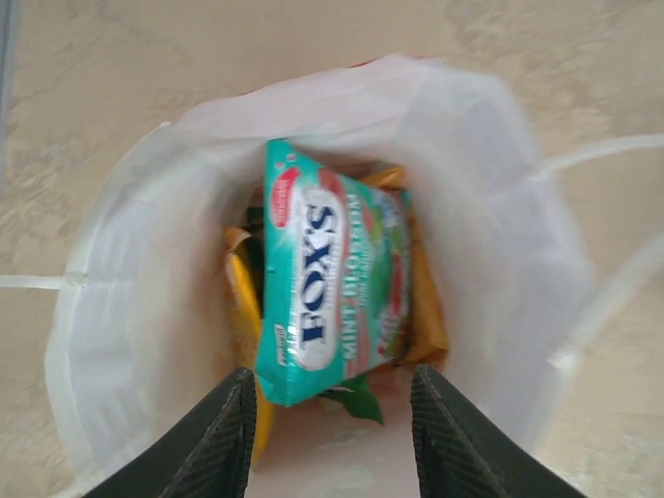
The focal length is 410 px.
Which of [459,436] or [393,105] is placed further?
[393,105]

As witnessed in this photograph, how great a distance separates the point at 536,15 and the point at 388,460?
0.46m

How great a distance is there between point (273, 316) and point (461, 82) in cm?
14.2

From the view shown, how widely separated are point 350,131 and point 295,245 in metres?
0.07

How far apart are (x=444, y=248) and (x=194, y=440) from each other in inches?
9.47

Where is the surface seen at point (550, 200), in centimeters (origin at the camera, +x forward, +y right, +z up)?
(16.2, 9.0, 1.8)

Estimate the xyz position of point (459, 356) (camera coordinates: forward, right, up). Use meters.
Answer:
(0.258, 0.084, -0.070)

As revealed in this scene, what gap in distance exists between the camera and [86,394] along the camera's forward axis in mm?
163

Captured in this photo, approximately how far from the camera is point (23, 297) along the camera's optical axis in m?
0.40

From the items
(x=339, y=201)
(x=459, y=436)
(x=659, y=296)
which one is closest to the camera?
(x=459, y=436)

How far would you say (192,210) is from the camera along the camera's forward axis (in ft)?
0.76

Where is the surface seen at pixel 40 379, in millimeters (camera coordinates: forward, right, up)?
(396, -284, -131)

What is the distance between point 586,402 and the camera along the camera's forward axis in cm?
39.9

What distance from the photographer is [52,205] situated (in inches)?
16.02

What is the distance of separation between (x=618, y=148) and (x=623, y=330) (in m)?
0.19

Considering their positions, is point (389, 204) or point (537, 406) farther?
point (389, 204)

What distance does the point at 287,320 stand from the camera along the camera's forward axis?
207 millimetres

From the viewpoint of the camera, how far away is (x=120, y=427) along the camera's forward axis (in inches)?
6.90

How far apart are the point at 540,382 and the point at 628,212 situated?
0.35 meters

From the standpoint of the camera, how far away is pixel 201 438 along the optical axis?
6.7 cm

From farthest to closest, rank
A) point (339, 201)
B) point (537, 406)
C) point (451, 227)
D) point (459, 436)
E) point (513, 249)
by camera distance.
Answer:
1. point (451, 227)
2. point (339, 201)
3. point (513, 249)
4. point (537, 406)
5. point (459, 436)

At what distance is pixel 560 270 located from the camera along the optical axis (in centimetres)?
16.4

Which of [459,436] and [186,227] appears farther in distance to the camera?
[186,227]
